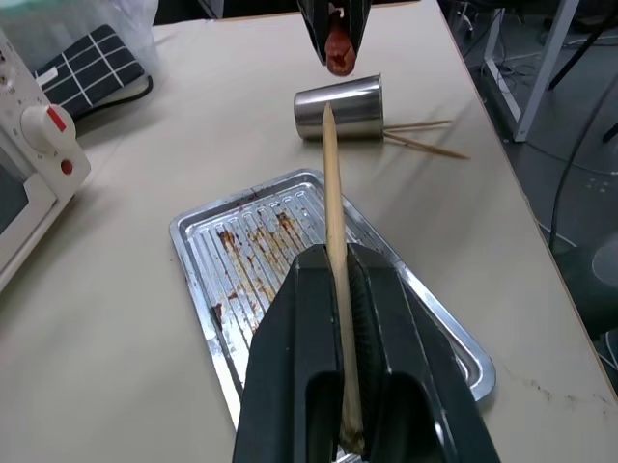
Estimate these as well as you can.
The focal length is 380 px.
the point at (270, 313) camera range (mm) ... 70
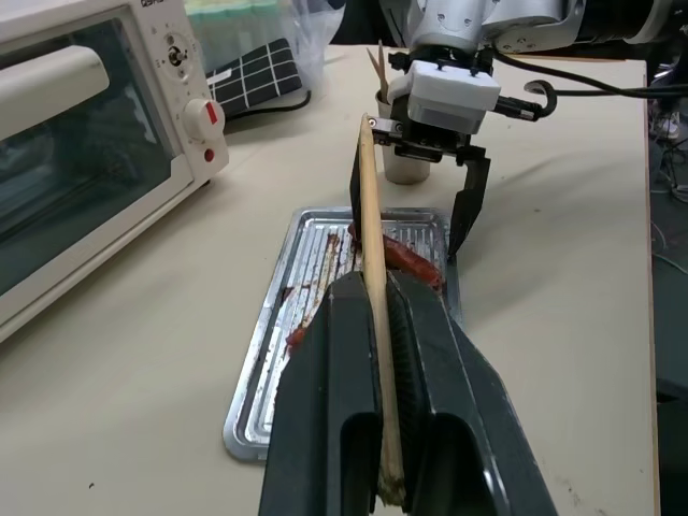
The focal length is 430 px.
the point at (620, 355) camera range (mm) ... 252
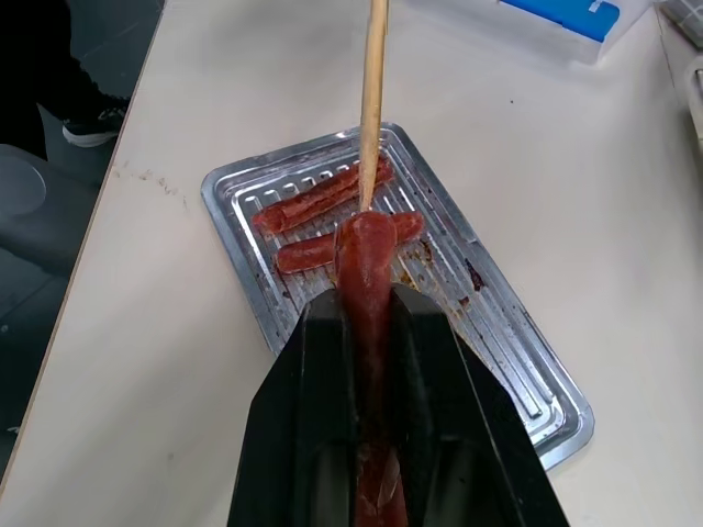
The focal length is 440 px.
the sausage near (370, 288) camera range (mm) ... 85
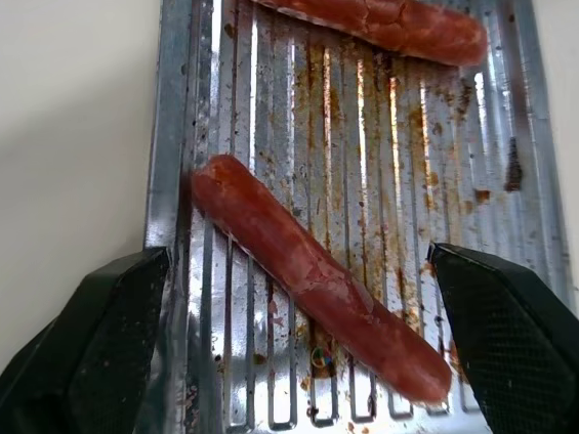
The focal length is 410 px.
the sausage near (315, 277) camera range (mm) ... 117
